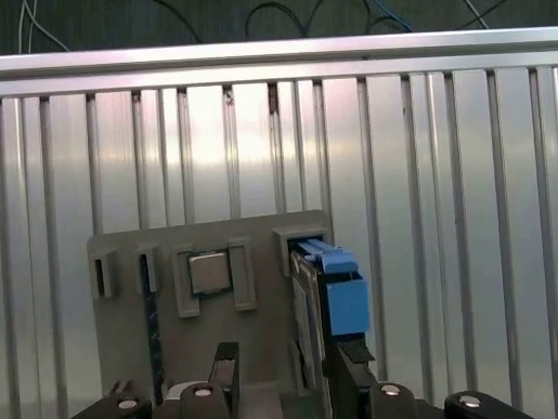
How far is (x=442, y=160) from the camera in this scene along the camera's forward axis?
0.390m

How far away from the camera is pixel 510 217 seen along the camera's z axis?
0.395 meters

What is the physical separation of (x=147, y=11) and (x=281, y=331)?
111.5 cm

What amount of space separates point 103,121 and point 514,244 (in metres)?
0.381

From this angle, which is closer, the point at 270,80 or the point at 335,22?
the point at 270,80

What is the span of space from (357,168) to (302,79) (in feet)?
0.303

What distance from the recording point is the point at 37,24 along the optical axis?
1.167 metres

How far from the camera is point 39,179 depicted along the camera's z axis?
0.362 m

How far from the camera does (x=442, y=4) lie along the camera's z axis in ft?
4.134

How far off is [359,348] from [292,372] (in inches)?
9.65

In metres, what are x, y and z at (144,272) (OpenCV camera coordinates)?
(-0.107, 0.050, 0.340)

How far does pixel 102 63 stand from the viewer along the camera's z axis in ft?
1.190

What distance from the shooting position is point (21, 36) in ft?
3.823

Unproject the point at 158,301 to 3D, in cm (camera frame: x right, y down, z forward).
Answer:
(-10.2, 7.8, 36.2)

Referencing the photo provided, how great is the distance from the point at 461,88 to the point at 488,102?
28 mm

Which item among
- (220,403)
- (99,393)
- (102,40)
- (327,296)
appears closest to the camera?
(220,403)

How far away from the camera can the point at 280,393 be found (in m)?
0.372

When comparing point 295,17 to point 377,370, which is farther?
point 295,17

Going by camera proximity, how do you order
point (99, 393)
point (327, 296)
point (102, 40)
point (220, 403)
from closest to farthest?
point (220, 403)
point (327, 296)
point (99, 393)
point (102, 40)

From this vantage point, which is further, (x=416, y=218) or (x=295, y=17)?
(x=295, y=17)

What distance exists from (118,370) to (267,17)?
109.5 cm

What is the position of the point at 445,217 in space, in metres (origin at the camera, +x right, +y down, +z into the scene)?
(0.149, 0.007, 0.390)

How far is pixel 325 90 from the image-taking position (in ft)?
1.248
